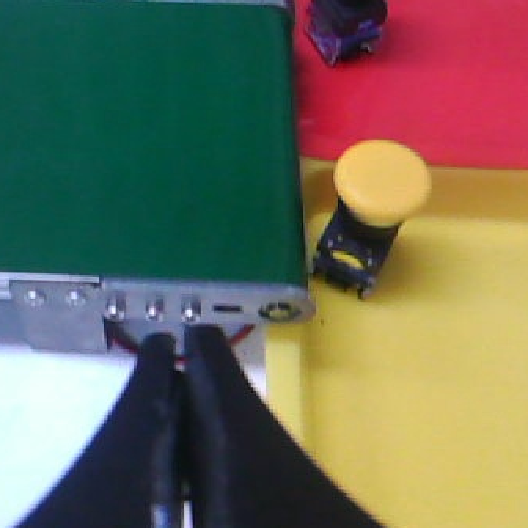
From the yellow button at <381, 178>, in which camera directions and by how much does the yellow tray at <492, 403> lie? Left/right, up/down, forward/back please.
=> Right 5.5 centimeters, down 9.6 centimeters, forward 3.0 centimeters.
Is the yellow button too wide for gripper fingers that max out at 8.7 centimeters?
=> No.
